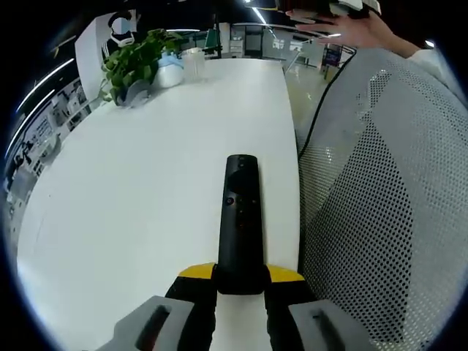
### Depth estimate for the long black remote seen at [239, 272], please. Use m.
About 0.103m

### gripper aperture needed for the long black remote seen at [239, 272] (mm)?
About 34mm

